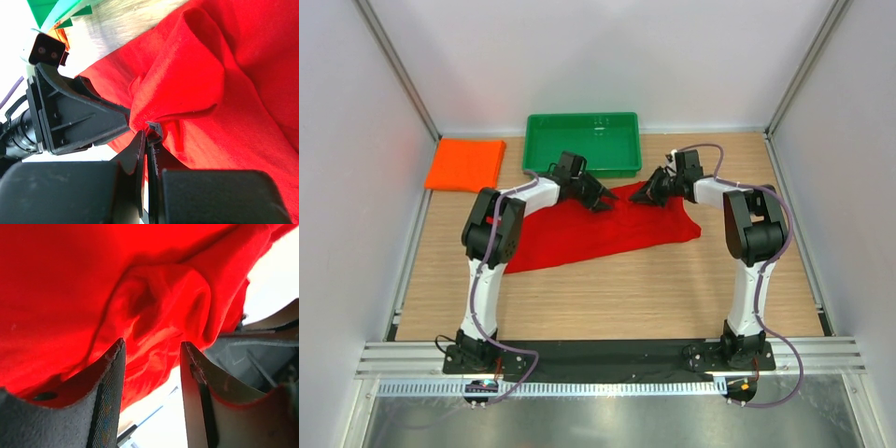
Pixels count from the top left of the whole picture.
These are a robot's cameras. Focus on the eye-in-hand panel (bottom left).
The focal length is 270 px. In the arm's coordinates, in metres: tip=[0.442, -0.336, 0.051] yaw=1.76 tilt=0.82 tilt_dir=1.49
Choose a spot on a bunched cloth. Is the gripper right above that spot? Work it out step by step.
Bunched cloth: pixel (166, 289)
Spot straight below the gripper: (126, 319)
Offset right in the image ~ 0.020 m
Offset up in the image ~ 0.022 m
Image right, in the arm's axes = (cos(yaw), sin(yaw)) = (cos(1.76), sin(1.76)) = (-0.188, 0.982)
Image up, in the arm's axes = (-sin(yaw), cos(yaw)) = (-0.982, -0.188)
Move = offset right * image right + offset up * image up = 0.020 * (-0.188, 0.982) + 0.022 * (-0.982, -0.188) = (-0.025, 0.016) m
New position = tip + move = (0.442, -0.336) + (-0.025, 0.016) = (0.417, -0.320) m
Distance to move = sqrt((-0.025)**2 + 0.016**2) = 0.030 m
Lined up (within 0.02 m)? 0.030 >= 0.02, so no
